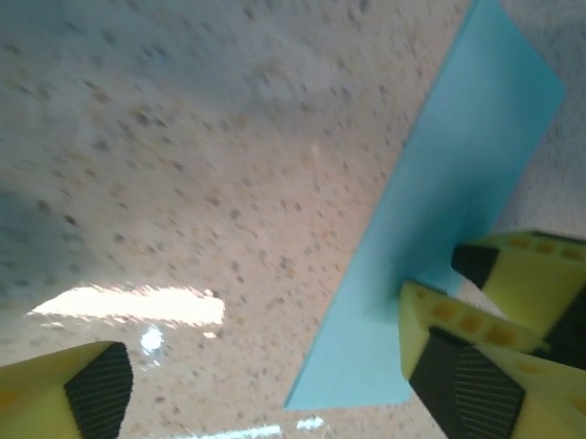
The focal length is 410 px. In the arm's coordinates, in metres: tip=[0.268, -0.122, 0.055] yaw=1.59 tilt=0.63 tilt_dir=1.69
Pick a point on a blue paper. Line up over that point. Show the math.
Blue paper: pixel (495, 97)
Spot straight below the gripper: (205, 272)
Error right in the picture ~ 0.146 m
Error up in the picture ~ 0.041 m
Picture right, in the arm's axes = (cos(yaw), sin(yaw)) = (cos(1.59), sin(1.59)) = (-0.019, 1.000)
Picture up, in the arm's axes = (-sin(yaw), cos(yaw)) = (-1.000, -0.019)
Move = error right * picture right + error up * picture up = 0.146 * (-0.019, 1.000) + 0.041 * (-1.000, -0.019) = (-0.044, 0.145) m
New position = tip + move = (0.268, -0.122) + (-0.044, 0.145) = (0.224, 0.023) m
Length of the move = sqrt((-0.044)**2 + 0.145**2) = 0.152 m
Lined up before the move (within 0.02 m)? 0.152 >= 0.02, so no
